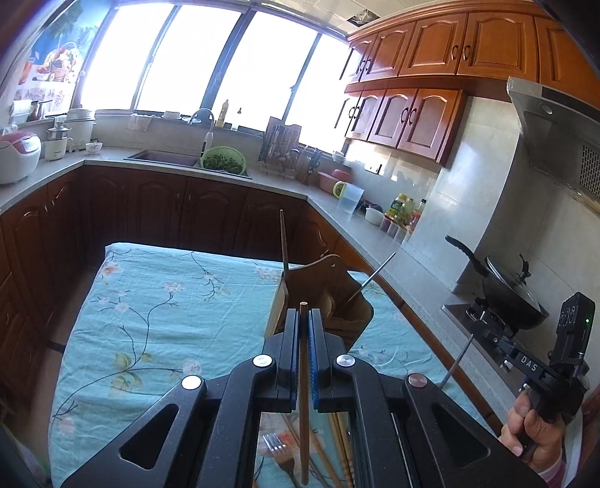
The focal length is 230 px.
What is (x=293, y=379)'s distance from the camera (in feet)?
0.231

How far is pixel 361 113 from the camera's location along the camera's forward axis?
1570 mm

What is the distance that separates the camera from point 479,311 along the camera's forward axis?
677 millimetres

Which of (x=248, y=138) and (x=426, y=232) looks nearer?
(x=426, y=232)

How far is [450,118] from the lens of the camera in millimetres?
838

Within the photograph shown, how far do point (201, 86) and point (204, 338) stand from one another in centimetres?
193.2

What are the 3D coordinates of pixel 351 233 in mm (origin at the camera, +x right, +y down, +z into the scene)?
(217, -103, 1023)

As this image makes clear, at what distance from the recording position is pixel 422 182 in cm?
130.5

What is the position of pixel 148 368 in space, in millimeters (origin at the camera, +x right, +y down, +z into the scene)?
(-230, 167, 268)

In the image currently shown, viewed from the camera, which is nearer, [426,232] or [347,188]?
[426,232]

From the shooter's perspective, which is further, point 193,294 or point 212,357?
point 193,294

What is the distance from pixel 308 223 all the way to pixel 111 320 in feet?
3.766

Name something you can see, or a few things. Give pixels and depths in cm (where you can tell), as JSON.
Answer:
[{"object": "light blue floral cloth", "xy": [156, 300], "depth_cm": 39.1}, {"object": "sink", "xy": [165, 157]}, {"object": "wooden utensil holder", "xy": [322, 289], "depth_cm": 35.9}, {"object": "fork", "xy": [279, 446], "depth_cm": 24.0}, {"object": "black pan", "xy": [514, 289]}, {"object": "brown wooden chopstick", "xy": [304, 394]}]

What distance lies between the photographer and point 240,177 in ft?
4.105

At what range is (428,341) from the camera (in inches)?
21.82

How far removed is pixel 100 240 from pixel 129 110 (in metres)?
1.090

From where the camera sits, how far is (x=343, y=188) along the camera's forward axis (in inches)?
57.47

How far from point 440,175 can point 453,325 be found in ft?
2.492
